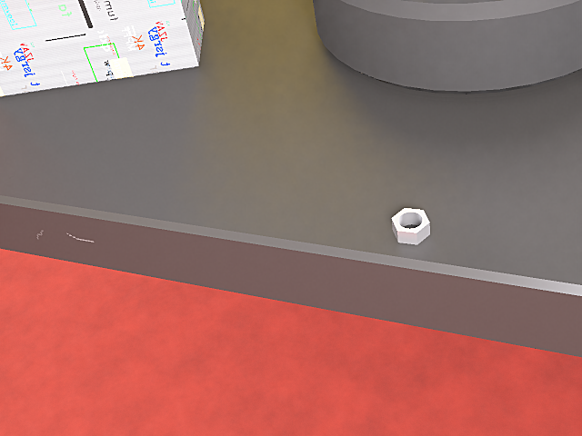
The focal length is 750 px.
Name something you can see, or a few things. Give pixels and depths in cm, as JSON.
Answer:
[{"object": "nut", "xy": [410, 219], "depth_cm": 21.9}]

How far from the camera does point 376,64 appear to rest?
0.877 ft

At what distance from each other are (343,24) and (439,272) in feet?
0.35

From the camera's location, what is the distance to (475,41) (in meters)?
0.24

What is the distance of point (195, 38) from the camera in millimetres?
304

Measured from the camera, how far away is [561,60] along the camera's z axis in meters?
0.25

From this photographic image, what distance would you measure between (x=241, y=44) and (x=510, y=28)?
0.12 metres

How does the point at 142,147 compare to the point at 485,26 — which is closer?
the point at 485,26

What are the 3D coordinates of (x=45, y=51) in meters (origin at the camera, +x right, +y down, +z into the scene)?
(-0.098, -0.067, 0.298)

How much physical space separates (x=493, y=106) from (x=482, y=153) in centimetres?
2.6

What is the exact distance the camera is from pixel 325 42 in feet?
0.96

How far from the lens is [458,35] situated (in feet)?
0.80

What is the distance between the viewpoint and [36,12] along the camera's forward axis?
28.7 centimetres

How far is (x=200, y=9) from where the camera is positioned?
0.33 metres

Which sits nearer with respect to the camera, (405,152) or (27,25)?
(405,152)

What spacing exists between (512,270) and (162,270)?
4.62 inches

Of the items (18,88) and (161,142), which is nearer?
(161,142)

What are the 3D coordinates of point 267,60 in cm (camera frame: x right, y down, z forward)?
(-0.9, -6.3, 30.1)
